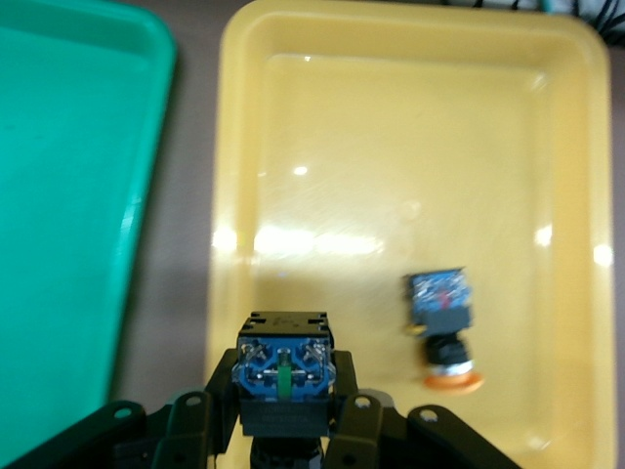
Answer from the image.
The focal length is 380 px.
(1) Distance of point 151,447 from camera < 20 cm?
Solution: yes
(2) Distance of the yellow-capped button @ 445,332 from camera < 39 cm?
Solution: yes
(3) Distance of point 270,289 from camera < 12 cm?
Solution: no
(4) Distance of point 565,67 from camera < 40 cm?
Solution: yes
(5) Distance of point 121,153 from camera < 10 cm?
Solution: no
